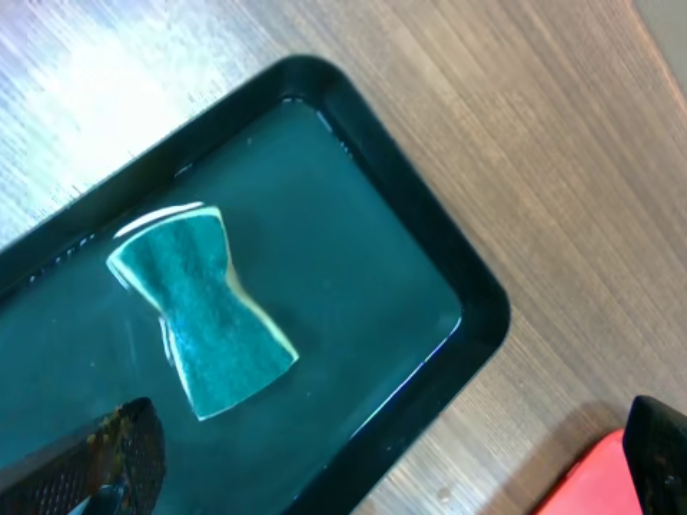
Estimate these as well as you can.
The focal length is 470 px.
### The teal sponge, left or right of the fingertips, and how much?
Left by 8.5 cm

### The teal sponge: how far in front of the fingers, along the direction the hand points?
10.7 cm

